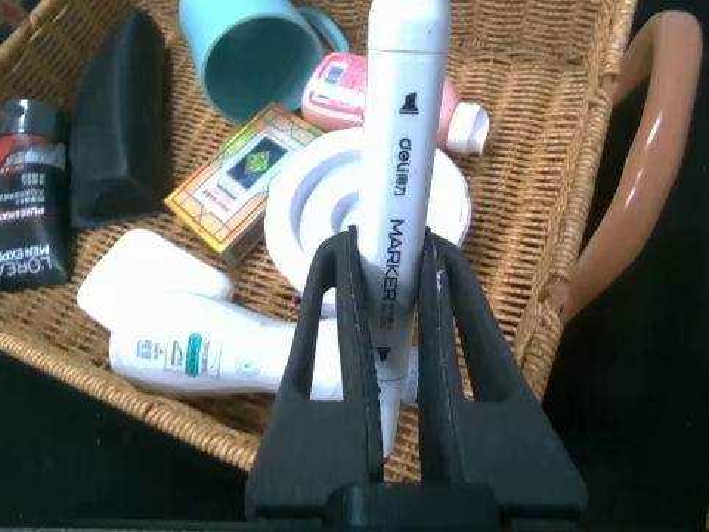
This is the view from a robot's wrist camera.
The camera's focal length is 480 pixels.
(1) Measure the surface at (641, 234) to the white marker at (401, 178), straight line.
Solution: About 87 mm
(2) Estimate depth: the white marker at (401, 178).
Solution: About 97 mm
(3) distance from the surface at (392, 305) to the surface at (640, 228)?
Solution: About 83 mm
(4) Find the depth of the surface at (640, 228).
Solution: About 140 mm
